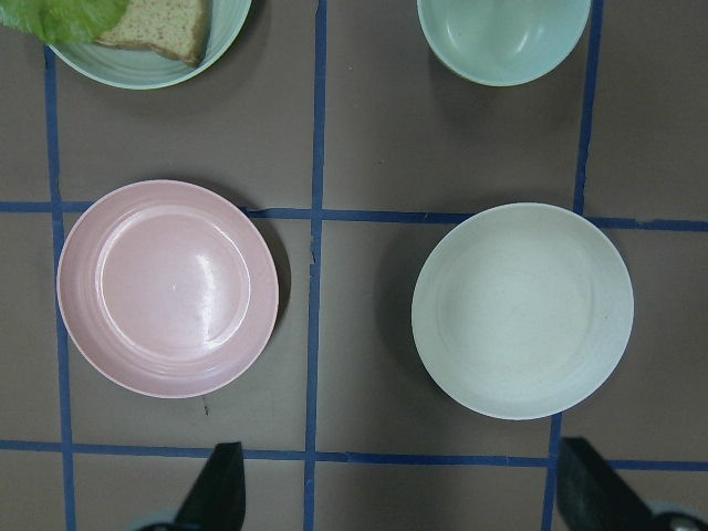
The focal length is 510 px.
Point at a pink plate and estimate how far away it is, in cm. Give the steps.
Location: (168, 281)
Opposite edges: (58, 289), (277, 289)
Size in the image = 277 − 58 = 219 px
True size ≈ 20.6 cm
Distance = focal length × true size / size in the image = 510 × 20.6 / 219 = 48.0 cm
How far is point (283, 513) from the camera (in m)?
0.525
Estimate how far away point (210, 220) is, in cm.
47.9
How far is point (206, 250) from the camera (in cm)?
48.6
